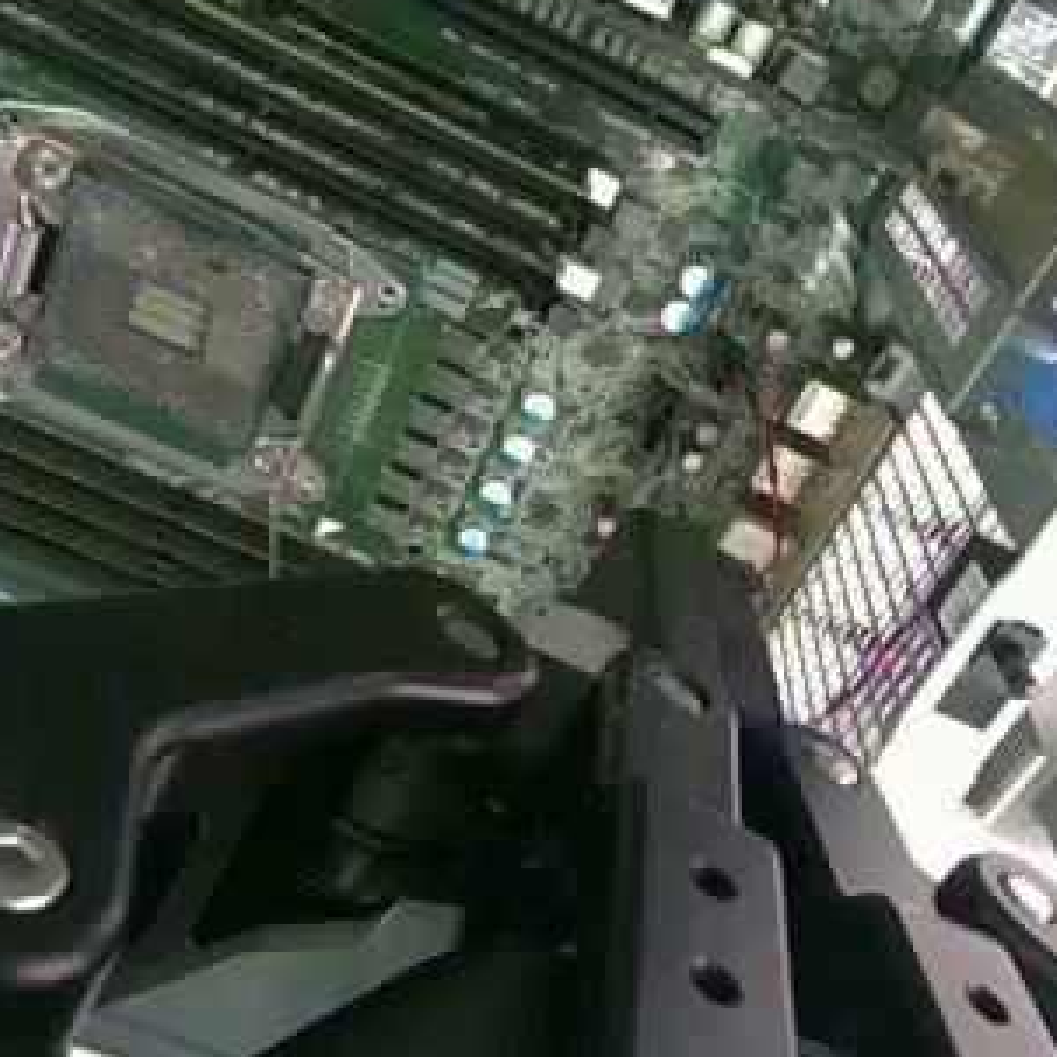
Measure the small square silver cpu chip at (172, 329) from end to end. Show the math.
True size ≈ 5.8 cm
Opposite edges: (48, 278), (274, 371)
Size in pixels = √((274 − 48)² + (371 − 278)²) = 244 px
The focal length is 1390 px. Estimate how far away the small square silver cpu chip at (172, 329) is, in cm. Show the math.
Depth = focal length × true size / size in pixels = 1390 × 5.8 / 244 = 33.0 cm
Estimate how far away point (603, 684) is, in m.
0.127
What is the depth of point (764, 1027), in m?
0.083
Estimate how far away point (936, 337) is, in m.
0.256
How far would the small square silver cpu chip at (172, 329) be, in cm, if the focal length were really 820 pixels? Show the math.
Depth = focal length × true size / size in pixels = 820 × 5.8 / 244 = 19.5 cm
